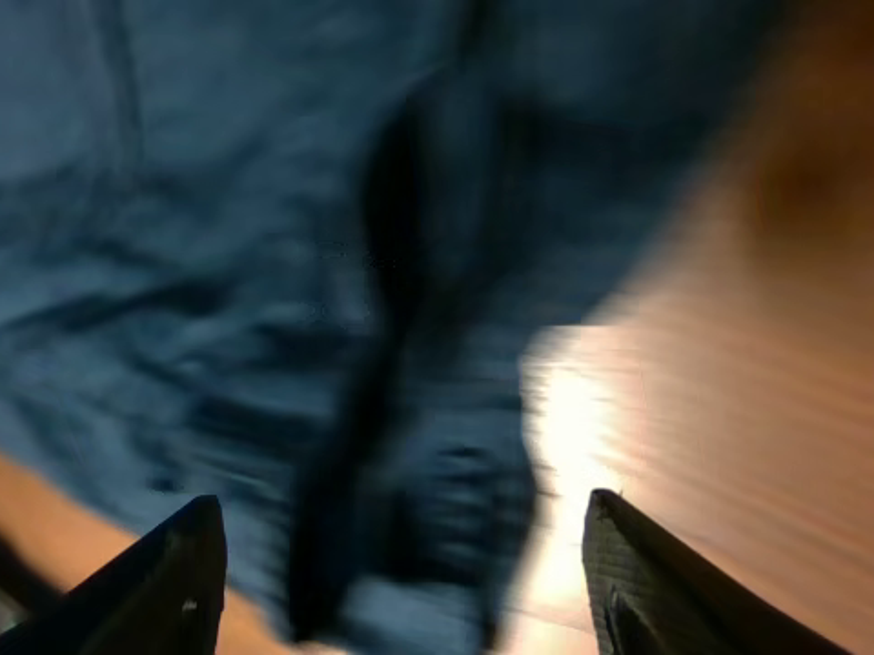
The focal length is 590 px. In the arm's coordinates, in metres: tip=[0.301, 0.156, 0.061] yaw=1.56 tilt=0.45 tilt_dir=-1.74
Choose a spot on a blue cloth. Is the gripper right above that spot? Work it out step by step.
Blue cloth: pixel (243, 217)
Where the gripper would land: (518, 373)
Error right in the image ~ -0.088 m
Error up in the image ~ 0.034 m
Image right, in the arm's axes = (cos(yaw), sin(yaw)) = (cos(1.56), sin(1.56)) = (0.011, 1.000)
Image up, in the arm's axes = (-sin(yaw), cos(yaw)) = (-1.000, 0.011)
Move = error right * image right + error up * image up = -0.088 * (0.011, 1.000) + 0.034 * (-1.000, 0.011) = (-0.035, -0.088) m
Goal = tip + move = (0.301, 0.156) + (-0.035, -0.088) = (0.266, 0.068) m
Length of the move = sqrt((-0.035)**2 + (-0.088)**2) = 0.095 m
Lined up (within 0.02 m)? 0.095 >= 0.02, so no
